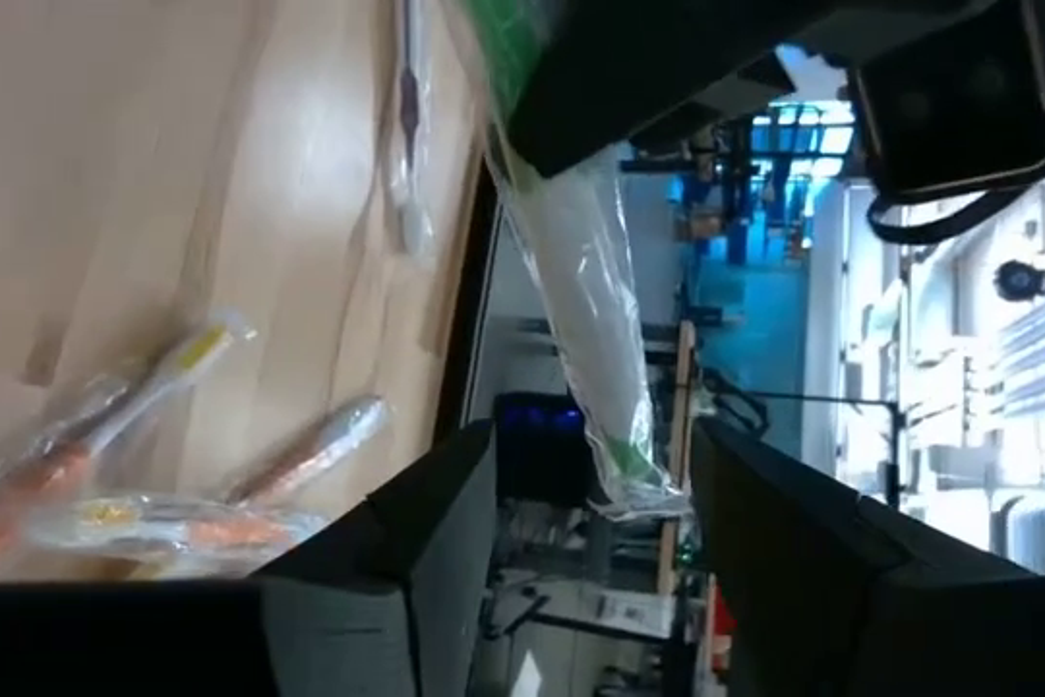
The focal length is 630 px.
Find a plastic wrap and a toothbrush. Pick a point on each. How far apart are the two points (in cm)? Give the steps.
Plastic wrap: pixel (566, 212), depth ~ 11.1 cm
Toothbrush: pixel (55, 475), depth ~ 19.1 cm
Gap in the image plane ~ 16.7 cm
Depth gap = 19.1 - 11.1 = 8.0 cm
Distance = sqrt(gap in the image plane**2 + depth gap**2) = sqrt(16.7**2 + 8.0**2) = 18.5 cm
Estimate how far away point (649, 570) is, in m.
2.99
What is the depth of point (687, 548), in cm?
299.0
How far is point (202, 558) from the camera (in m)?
0.24
